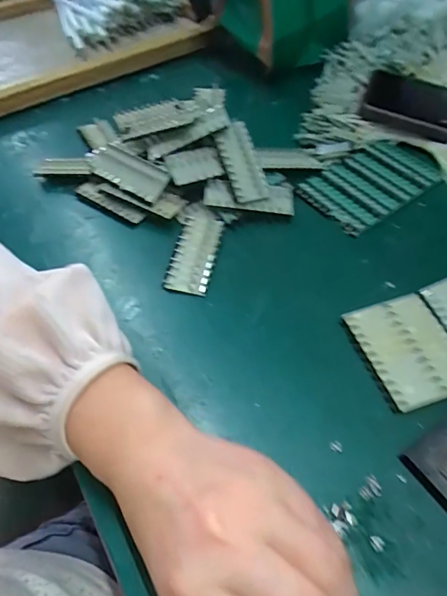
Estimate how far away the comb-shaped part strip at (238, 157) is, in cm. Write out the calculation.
Opposite edges: (232, 121), (261, 200)
Actual span ≈ 7.8 cm
Span in pixels = sqrt((261 - 232)^2 + (200 - 121)^2) = 84 px
Focal length ≈ 420 px
Depth = focal length * actual span / span in pixels = 420 * 7.8 / 84 = 39.0 cm
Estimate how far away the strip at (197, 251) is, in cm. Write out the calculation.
Opposite edges: (206, 217), (183, 293)
Actual span ≈ 6.8 cm
Span in pixels = sqrt((206 - 183)^2 + (293 - 217)^2) = 79 px
Depth = focal length * actual span / span in pixels = 420 * 6.8 / 79 = 36.2 cm
